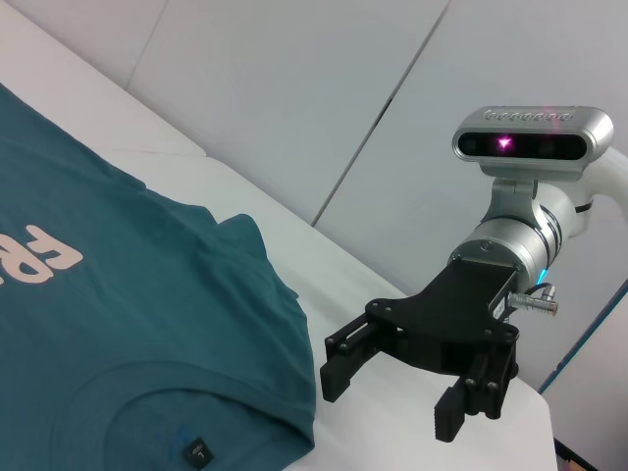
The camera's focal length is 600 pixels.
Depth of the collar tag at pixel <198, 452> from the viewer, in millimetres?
329mm

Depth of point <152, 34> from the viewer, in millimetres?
924mm

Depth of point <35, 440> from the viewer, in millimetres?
281mm

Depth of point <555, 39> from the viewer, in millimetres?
754mm

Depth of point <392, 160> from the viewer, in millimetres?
834mm

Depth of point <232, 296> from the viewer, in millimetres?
508mm

